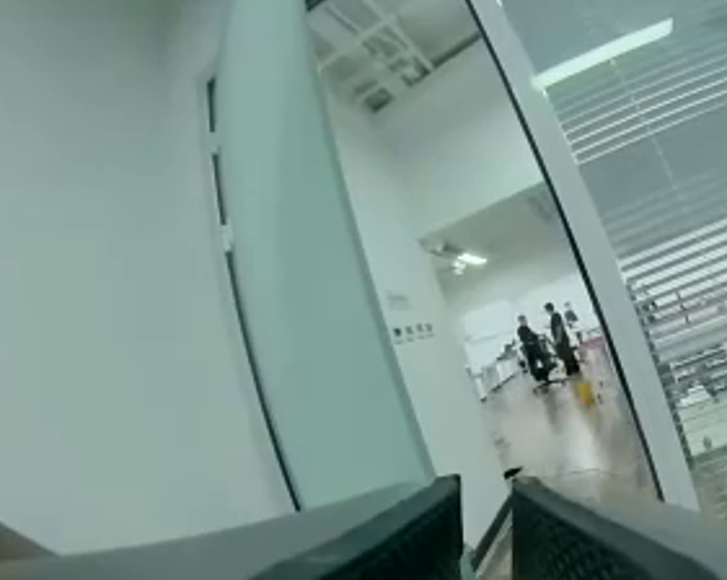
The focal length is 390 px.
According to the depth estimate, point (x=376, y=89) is 275 cm from the camera.
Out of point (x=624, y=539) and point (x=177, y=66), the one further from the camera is point (x=177, y=66).
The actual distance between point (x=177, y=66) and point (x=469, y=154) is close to 190 cm.
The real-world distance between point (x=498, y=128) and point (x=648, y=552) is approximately 280 cm.
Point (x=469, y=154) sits 257 cm from the camera.
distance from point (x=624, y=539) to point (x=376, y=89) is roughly 310 cm
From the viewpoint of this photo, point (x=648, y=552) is 5 cm away.
